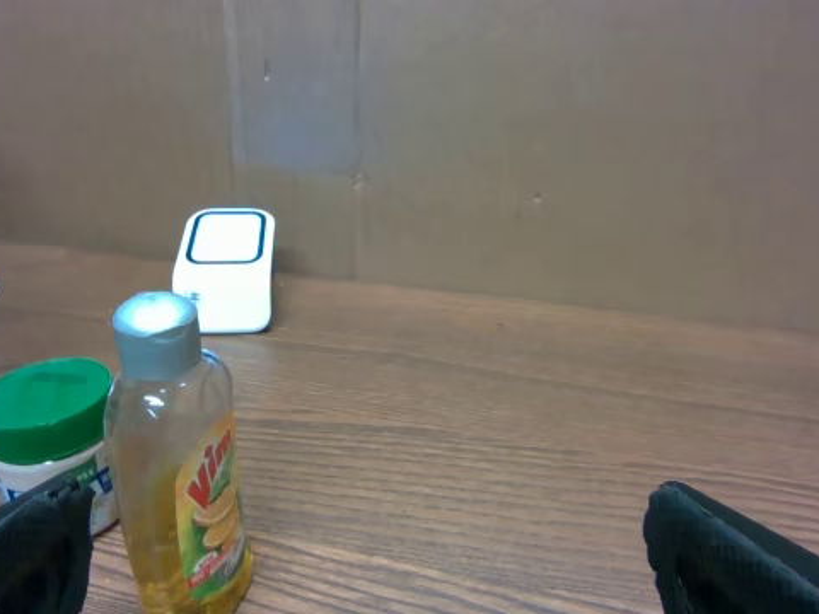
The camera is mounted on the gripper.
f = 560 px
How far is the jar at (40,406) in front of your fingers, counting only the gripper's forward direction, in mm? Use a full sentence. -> Along where the gripper points, the separation between its tips and the jar at (40,406) is 160 mm.
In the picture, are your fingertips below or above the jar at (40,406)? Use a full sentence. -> In the picture, the fingertips are below the jar at (40,406).
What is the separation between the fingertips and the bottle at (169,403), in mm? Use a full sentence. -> From the fingertips, the distance to the bottle at (169,403) comes to 145 mm.
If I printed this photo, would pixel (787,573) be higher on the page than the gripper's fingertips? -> No.
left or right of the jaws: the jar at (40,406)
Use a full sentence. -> In the photo, the jar at (40,406) is found to the left of the gripper.
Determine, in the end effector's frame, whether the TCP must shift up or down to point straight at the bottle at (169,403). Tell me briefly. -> Move the gripper down.
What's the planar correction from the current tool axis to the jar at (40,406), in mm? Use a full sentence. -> The gripper should go 176 mm to the left and 93 mm down.
